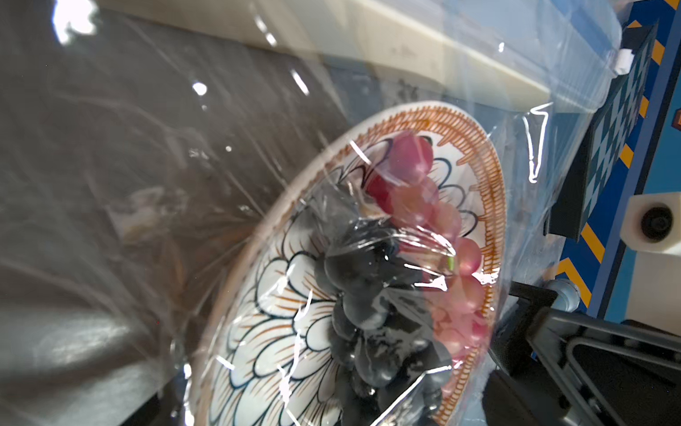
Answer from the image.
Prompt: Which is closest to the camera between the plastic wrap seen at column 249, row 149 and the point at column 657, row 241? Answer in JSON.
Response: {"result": "plastic wrap seen at column 249, row 149"}

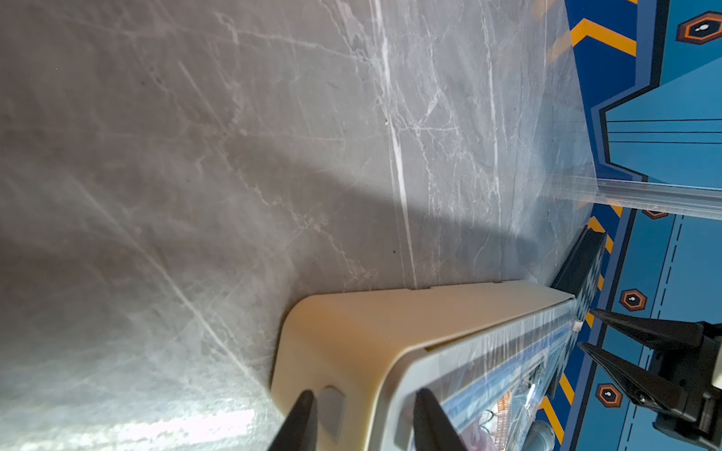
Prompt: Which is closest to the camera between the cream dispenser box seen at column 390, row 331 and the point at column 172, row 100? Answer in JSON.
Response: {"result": "point at column 172, row 100"}

